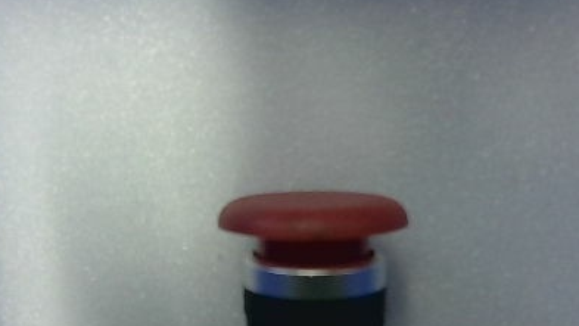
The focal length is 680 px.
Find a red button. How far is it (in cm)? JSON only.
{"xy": [305, 230], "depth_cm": 12.9}
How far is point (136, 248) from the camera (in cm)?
16.7
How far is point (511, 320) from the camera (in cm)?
16.6
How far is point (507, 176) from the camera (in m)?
0.163
